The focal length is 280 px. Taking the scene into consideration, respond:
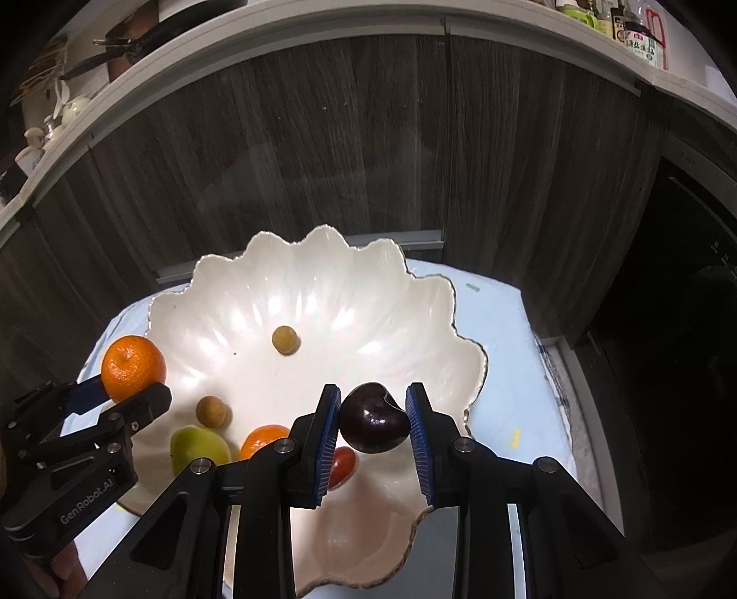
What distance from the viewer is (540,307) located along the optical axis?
0.575 m

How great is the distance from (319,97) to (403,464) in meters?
0.392

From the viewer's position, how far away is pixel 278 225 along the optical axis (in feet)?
1.372

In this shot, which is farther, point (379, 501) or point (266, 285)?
point (266, 285)

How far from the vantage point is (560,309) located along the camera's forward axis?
1.903ft

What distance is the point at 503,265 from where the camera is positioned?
48.5 cm

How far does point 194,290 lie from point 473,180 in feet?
1.270

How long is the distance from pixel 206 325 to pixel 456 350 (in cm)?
22.4

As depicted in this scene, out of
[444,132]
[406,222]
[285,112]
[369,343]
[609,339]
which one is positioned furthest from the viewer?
[609,339]

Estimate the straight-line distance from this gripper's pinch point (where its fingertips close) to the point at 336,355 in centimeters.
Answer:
11.1

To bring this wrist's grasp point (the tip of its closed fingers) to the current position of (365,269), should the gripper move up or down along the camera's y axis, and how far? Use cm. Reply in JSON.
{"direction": "up", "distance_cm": 7.6}

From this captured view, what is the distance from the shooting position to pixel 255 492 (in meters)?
0.054

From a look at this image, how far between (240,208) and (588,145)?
56.4 centimetres

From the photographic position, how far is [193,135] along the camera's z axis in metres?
0.283

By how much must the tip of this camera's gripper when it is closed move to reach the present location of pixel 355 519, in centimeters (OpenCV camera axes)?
(-1.1, 8.6, 1.1)

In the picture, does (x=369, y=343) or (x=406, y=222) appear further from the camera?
(x=406, y=222)

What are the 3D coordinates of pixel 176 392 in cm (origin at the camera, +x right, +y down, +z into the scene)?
(-17.6, 6.8, 20.5)

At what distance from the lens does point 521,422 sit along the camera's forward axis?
0.579ft

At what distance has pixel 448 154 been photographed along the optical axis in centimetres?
33.5

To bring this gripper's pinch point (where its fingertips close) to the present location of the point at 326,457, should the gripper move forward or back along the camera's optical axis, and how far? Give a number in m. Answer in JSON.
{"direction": "back", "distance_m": 0.050}

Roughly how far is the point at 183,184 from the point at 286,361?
350 millimetres

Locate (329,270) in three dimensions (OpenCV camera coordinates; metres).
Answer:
(-0.039, -0.042, 0.249)

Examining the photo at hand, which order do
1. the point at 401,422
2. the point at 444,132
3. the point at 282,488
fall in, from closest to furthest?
1. the point at 282,488
2. the point at 401,422
3. the point at 444,132

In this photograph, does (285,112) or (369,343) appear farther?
(285,112)

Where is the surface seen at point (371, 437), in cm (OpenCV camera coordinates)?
(-0.1, 4.5, 10.1)

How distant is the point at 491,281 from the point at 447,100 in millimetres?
241

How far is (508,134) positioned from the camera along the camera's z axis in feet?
0.989
